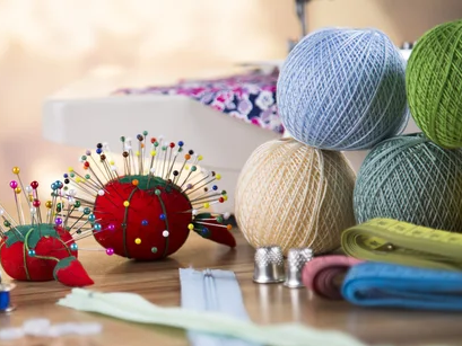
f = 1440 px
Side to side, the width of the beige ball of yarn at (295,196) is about 0.068 m.
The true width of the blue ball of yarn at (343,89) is 0.075 m.
